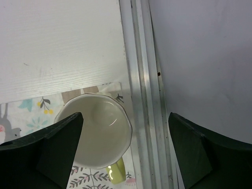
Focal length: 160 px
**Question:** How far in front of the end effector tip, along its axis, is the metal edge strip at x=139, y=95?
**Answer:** 9.7 cm

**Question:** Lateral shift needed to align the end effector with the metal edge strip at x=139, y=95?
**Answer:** right by 2.6 cm

